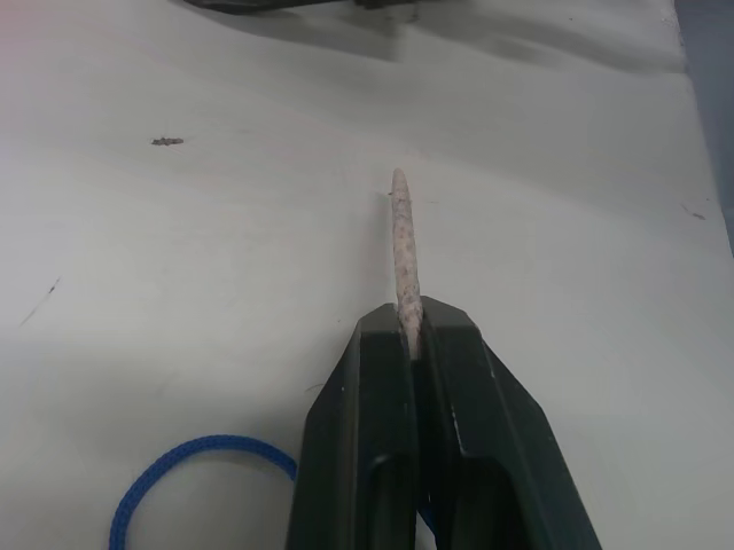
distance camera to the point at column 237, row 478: 88mm.
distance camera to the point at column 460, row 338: 74mm.
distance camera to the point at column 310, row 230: 118mm.
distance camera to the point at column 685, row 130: 172mm.
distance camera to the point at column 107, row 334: 99mm.
